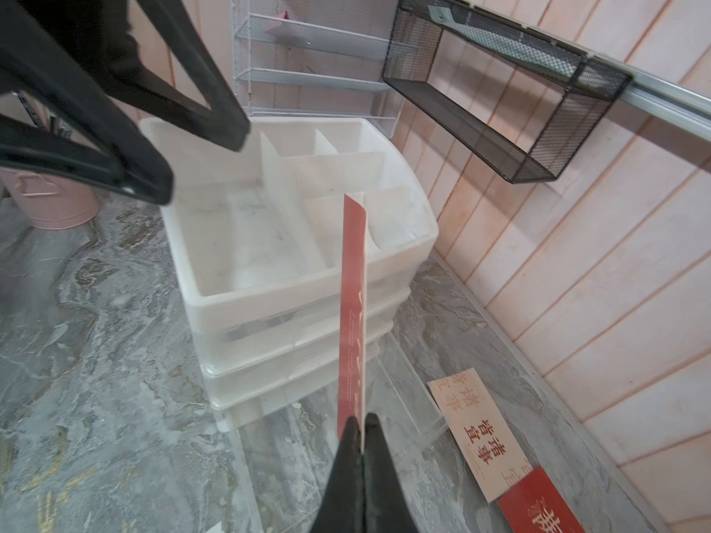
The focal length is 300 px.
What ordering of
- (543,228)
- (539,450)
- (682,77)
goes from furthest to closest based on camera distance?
(543,228), (539,450), (682,77)

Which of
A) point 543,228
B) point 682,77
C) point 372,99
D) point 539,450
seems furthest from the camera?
point 372,99

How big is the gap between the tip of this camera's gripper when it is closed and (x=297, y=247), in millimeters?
204

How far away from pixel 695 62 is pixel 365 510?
1.701 ft

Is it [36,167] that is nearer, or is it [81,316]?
[36,167]

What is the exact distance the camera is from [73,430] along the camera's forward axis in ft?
1.073

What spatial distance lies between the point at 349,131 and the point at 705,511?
2.061 ft

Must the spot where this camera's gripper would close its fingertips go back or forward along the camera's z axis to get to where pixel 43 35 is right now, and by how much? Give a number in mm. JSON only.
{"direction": "back", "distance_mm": 24}

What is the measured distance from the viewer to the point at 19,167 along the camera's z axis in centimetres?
9.6

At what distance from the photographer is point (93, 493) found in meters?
0.298

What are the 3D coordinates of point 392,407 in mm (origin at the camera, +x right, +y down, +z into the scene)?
(52, 180, 412)

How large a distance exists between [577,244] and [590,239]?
0.019 m

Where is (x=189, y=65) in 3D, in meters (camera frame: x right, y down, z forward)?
(-0.066, -0.074, 0.119)

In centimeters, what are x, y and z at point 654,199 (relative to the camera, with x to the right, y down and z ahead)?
(39.0, -8.1, 37.4)

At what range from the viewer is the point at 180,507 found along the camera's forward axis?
0.303m

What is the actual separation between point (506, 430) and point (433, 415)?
0.355 feet

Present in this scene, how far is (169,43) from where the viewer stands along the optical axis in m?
0.115

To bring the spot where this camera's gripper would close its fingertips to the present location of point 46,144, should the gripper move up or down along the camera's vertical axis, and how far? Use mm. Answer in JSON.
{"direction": "up", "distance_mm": 85}

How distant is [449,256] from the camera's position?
2.263ft

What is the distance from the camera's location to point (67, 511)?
0.286 m

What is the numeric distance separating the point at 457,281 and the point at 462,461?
1.045 feet

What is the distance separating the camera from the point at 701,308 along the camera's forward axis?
0.351 meters

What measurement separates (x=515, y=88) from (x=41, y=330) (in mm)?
757

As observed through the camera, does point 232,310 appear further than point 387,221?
No

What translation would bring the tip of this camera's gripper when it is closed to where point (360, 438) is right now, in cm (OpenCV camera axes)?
(-0.2, -0.6, -1.3)

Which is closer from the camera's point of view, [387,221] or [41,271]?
[387,221]

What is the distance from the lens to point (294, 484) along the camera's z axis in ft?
1.097
